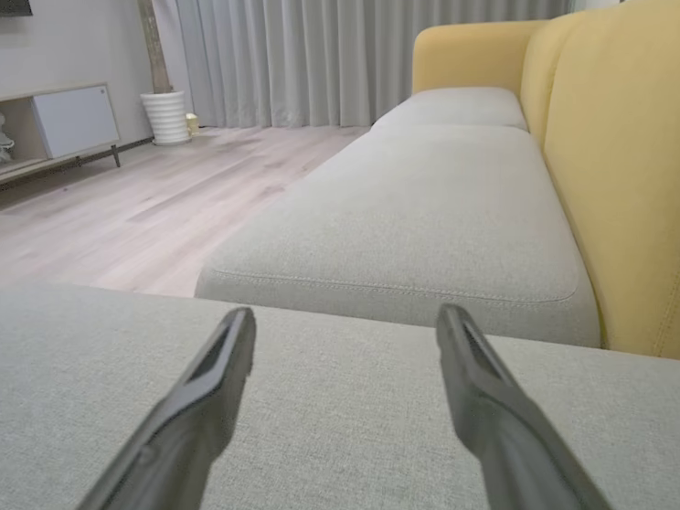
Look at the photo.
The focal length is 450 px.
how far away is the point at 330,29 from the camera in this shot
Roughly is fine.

approx. 12 feet

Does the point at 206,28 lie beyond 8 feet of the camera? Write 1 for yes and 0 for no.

1

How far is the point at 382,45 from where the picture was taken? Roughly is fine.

approx. 12 feet

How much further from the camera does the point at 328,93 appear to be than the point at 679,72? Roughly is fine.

approx. 11 feet

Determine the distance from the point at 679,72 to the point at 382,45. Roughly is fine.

approx. 11 feet

